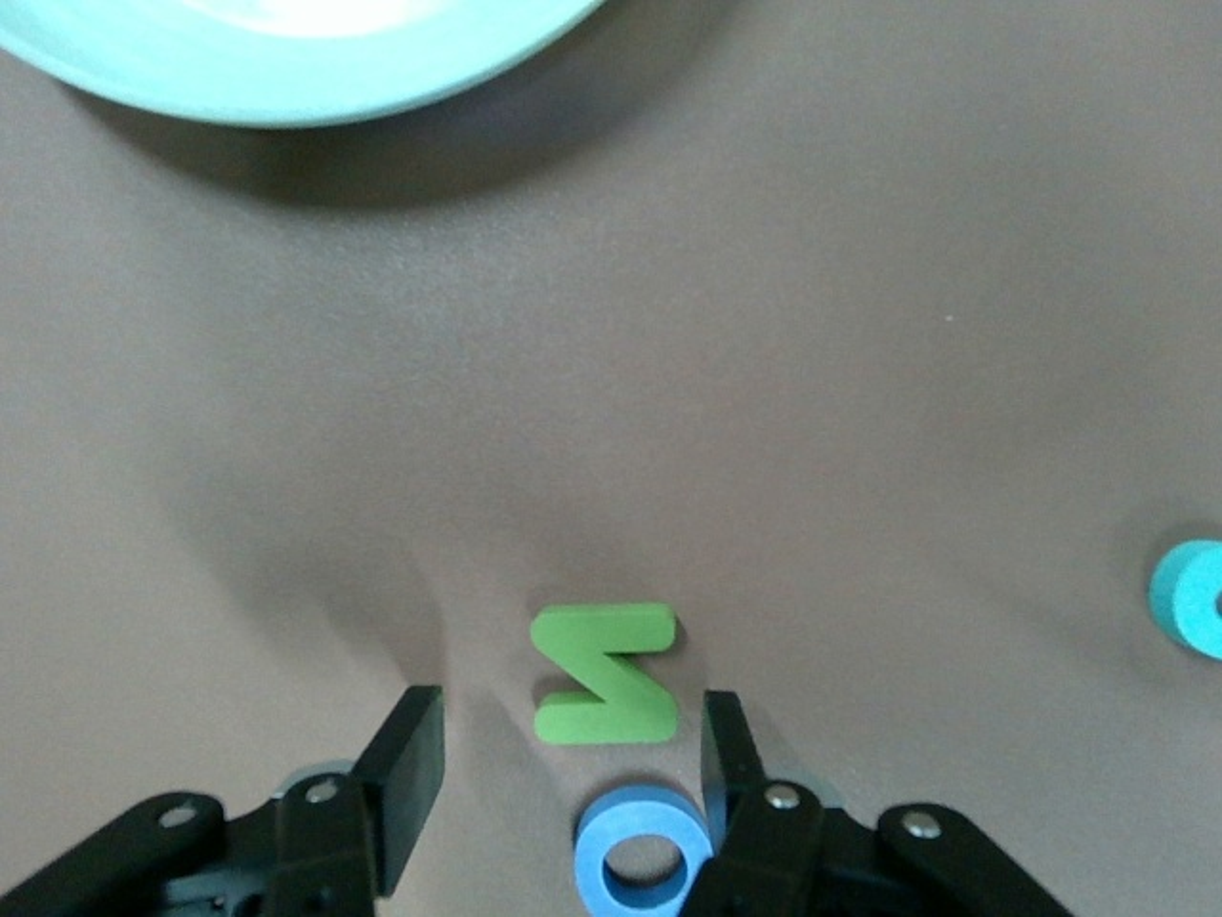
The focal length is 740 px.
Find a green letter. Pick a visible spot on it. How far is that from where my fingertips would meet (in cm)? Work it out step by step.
Where the fingertips would meet: at (570, 746), depth ~ 16.4 cm
Green letter: at (606, 675), depth ~ 16.3 cm
Forward = object depth - fingertip depth = 16.3 - 16.4 = -0.1 cm
Right of the fingertips ~ 0.8 cm
Down from the fingertips ~ -1.6 cm
Total distance = sqrt(forward**2 + right**2 + down**2) = sqrt((-0.1)**2 + 0.8**2 + (-1.6)**2) = 1.8 cm
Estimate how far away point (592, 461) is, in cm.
16.7
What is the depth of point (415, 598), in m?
0.170
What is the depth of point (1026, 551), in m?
0.164
